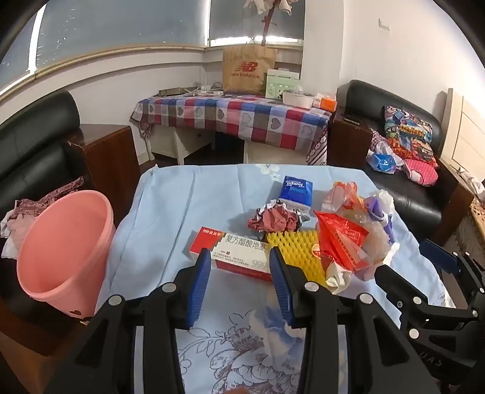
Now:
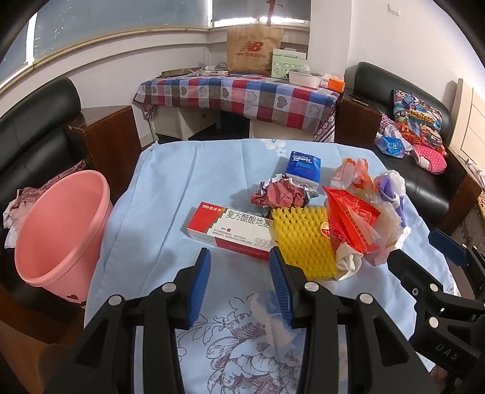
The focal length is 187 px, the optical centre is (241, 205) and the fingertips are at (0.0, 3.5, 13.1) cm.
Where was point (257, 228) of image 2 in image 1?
[254, 251]
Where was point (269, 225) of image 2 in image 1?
[264, 248]
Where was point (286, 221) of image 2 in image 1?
[280, 244]
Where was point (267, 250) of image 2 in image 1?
[263, 271]
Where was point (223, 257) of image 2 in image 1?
[223, 277]
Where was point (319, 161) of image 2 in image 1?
[310, 184]
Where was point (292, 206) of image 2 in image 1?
[285, 230]
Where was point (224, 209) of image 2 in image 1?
[223, 234]
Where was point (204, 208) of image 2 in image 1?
[204, 233]
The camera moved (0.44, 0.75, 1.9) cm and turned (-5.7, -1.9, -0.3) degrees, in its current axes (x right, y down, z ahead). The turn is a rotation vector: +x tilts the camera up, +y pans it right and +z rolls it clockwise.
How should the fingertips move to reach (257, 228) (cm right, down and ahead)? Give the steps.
In image 1: (254, 251)
Lens distortion: small
Without the rotation = (254, 251) rotated by (5.7, 1.9, 0.3) degrees = (260, 232)
Shift in y = 232 - 228 = 4 px, too small to triangulate
Estimated depth ≈ 19.5 cm
Right of the camera = (x - centre x) * depth / focal length = (257 - 241) * 19.5 / 187 = 1.7 cm
Down from the camera = (y - centre y) * depth / focal length = (228 - 205) * 19.5 / 187 = 2.4 cm
From the fingertips = (right, down, depth) - fingertips = (1.7, 2.4, 19.5) - (0.0, 3.5, 13.1) = (1.7, -1.1, 6.4) cm
Is that point where the fingertips would close? no
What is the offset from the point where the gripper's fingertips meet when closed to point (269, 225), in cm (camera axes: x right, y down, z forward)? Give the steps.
In image 1: (264, 248)
Lens distortion: small
Without the rotation = (264, 248) rotated by (5.7, 1.9, 0.3) degrees = (270, 229)
Shift in y = 229 - 225 = 4 px, too small to triangulate
Estimated depth ≈ 19.7 cm
Right of the camera = (x - centre x) * depth / focal length = (269 - 241) * 19.7 / 187 = 2.9 cm
Down from the camera = (y - centre y) * depth / focal length = (225 - 205) * 19.7 / 187 = 2.1 cm
From the fingertips = (right, down, depth) - fingertips = (2.9, 2.1, 19.7) - (0.0, 3.5, 13.1) = (2.9, -1.4, 6.6) cm
Is that point where the fingertips would close? no
